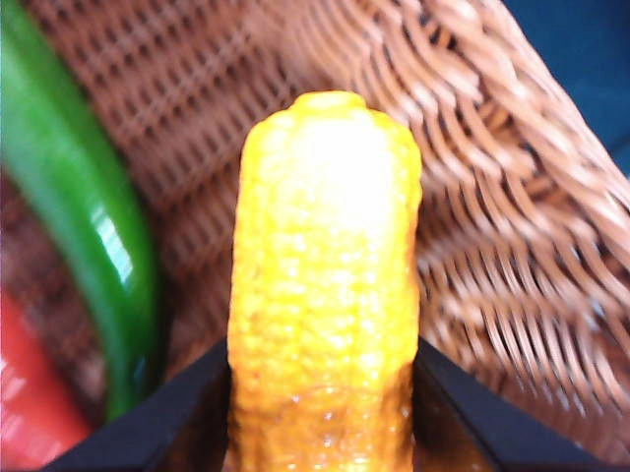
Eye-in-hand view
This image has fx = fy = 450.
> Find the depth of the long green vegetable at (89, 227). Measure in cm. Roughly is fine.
11cm
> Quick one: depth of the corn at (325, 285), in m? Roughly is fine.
0.08m
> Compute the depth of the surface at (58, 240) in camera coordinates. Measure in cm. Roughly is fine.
11cm
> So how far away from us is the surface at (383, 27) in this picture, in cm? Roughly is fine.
11cm
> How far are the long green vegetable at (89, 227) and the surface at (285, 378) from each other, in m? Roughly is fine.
0.07m
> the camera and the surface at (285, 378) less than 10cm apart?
Yes
